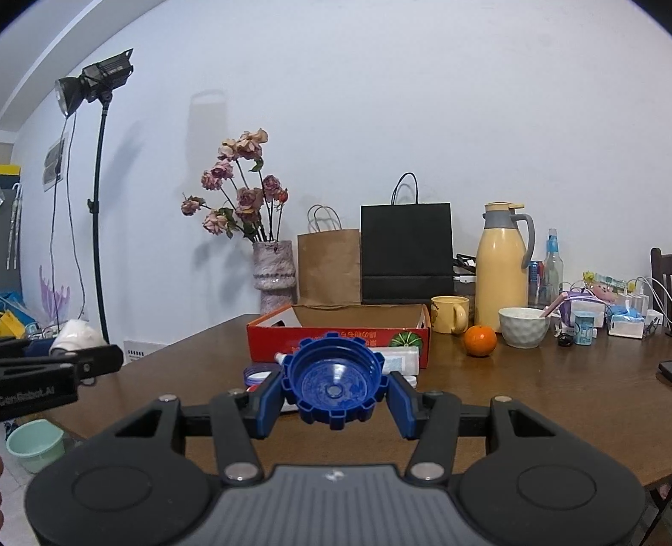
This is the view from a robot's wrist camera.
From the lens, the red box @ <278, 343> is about 0.558 meters away.
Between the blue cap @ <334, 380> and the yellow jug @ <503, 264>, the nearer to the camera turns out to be the blue cap.
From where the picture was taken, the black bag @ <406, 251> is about 0.854 meters away.
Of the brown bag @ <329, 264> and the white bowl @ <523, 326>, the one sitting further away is the brown bag.
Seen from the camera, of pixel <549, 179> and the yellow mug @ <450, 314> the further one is pixel <549, 179>.
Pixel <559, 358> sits 0.474 meters from the camera.
